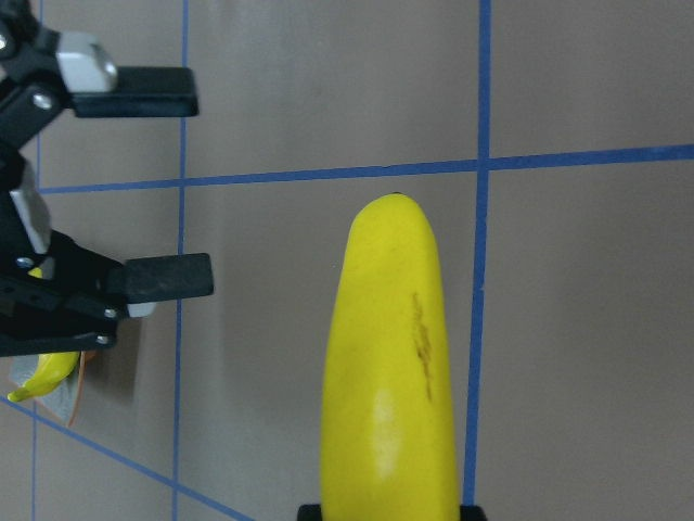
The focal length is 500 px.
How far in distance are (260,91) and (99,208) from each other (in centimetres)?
36.8

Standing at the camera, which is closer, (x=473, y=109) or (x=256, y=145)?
(x=473, y=109)

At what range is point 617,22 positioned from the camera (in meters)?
0.37

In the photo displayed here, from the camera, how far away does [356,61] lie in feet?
1.64

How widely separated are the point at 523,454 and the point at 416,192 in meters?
0.24

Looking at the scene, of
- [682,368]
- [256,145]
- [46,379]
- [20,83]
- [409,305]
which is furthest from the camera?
[46,379]

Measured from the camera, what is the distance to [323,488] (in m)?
0.14

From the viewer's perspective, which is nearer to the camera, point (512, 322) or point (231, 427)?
point (512, 322)

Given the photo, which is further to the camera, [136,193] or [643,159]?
[136,193]

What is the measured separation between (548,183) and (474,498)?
0.893 feet

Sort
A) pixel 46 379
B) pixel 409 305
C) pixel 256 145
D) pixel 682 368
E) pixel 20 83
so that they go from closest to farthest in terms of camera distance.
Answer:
pixel 409 305 < pixel 20 83 < pixel 682 368 < pixel 256 145 < pixel 46 379

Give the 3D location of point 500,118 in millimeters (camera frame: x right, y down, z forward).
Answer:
(128, -116, 416)

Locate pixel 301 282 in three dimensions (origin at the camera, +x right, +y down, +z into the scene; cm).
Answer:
(-4.9, 2.6, 54.1)

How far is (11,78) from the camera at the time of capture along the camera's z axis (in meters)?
0.25

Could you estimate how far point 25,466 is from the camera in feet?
3.04

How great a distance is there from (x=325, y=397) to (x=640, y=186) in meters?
0.32

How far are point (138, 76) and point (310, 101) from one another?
27.1 centimetres

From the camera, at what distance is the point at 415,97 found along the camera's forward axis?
18.15 inches

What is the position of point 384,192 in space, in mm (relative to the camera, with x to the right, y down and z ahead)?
(36, -64, 481)

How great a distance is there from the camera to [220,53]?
2.013 ft

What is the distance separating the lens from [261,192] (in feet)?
1.89

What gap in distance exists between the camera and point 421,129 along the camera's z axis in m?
0.46

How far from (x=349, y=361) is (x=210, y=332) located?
514 mm
